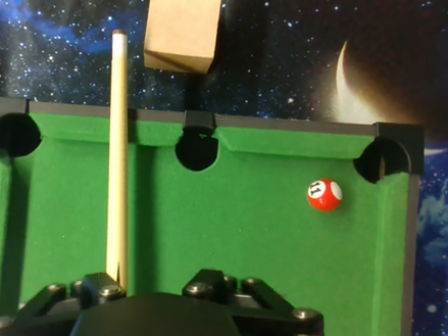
As the crow flies, the pool ball at [326, 194] to the wooden block at [185, 2] is 18.8 cm.
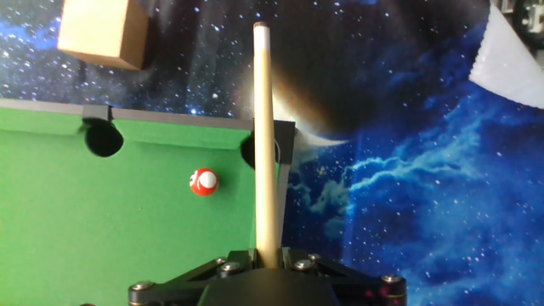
As the crow flies, the pale wooden cue stick at [267, 224] to the tiny bright-red pool ball at [205, 182] is 17.6 cm.
